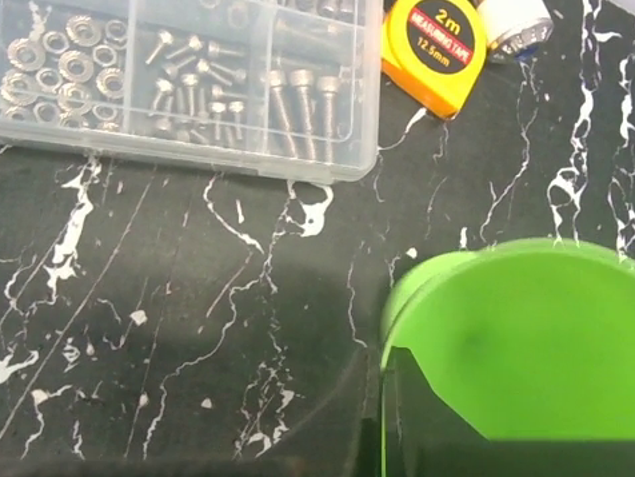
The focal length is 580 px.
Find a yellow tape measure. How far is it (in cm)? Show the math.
Location: (435, 44)
Endpoints: (402, 87), (470, 2)
Size in the image = √((470 - 402)² + (87 - 2)²) = 109 px
True size ≈ 5.8 cm
Depth = focal length × true size / size in the image = 580 × 5.8 / 109 = 30.9 cm
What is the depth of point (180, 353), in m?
0.259
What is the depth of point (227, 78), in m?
0.234
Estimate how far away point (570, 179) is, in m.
0.353
